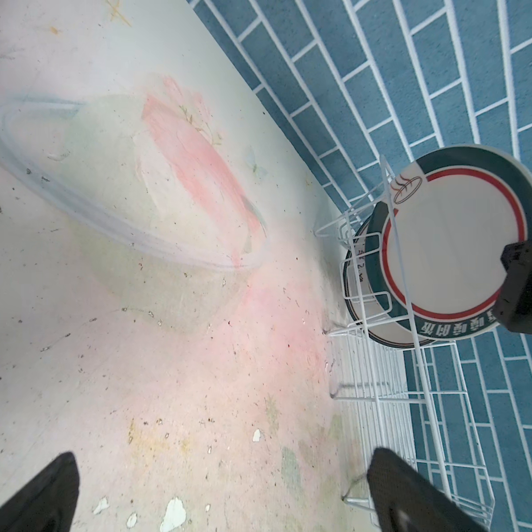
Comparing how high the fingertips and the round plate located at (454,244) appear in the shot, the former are lower.
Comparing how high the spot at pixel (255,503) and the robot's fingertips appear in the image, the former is lower.
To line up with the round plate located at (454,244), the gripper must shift right.
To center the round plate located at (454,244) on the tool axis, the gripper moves 10.1 inches to the right and 0.9 inches down.
